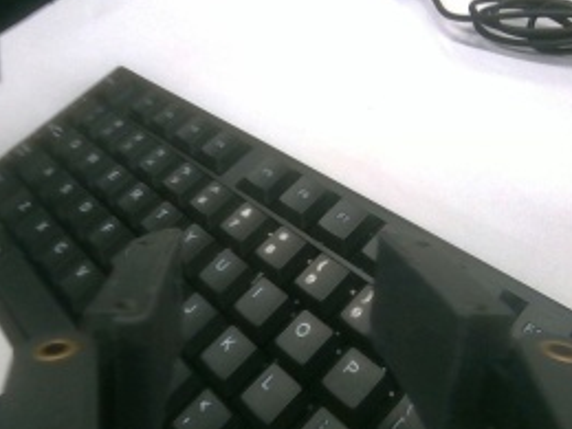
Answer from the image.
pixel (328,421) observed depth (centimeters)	12.8
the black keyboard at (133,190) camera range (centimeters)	19.7
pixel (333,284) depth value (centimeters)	15.3
